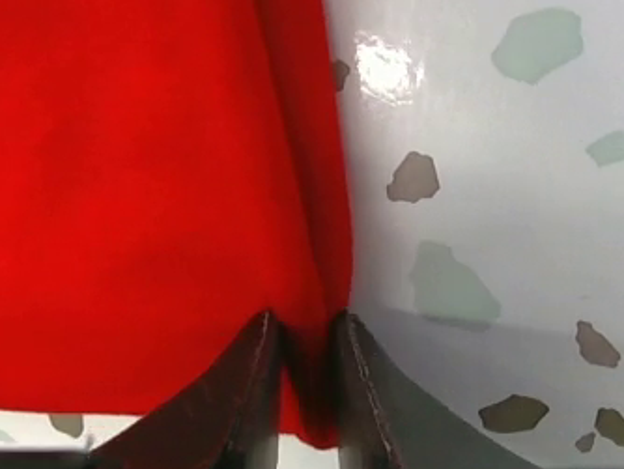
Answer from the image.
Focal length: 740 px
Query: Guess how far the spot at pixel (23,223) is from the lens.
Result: Approximately 0.167 metres.
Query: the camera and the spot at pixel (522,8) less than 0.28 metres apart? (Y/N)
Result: Y.
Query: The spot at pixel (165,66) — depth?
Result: Approximately 0.137 metres.
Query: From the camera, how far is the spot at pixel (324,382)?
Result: Approximately 0.152 metres.
